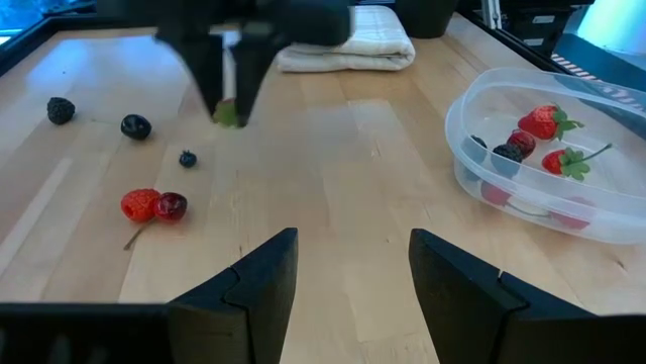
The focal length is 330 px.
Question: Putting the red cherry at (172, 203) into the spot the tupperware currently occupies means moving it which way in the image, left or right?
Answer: right

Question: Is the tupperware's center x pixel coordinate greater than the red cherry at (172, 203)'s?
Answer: yes

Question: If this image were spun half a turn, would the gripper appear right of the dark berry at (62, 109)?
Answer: no

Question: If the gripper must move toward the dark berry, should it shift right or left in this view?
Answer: left

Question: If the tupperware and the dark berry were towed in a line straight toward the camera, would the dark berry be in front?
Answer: no

